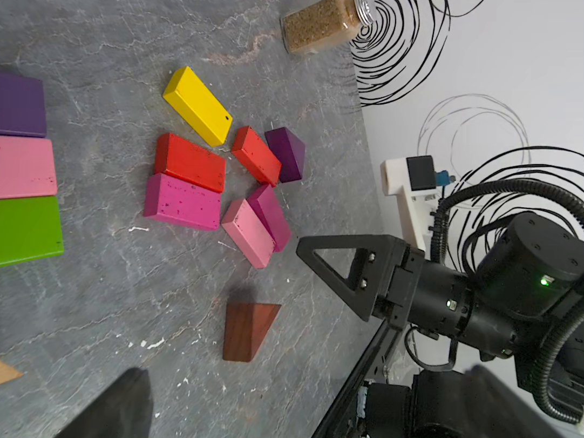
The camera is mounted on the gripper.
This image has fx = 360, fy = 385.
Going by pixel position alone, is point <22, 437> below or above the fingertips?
Below

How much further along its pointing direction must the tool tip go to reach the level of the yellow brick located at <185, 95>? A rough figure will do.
22 centimeters

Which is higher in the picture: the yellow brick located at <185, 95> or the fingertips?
The yellow brick located at <185, 95>

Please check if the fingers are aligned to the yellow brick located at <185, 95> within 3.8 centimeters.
No

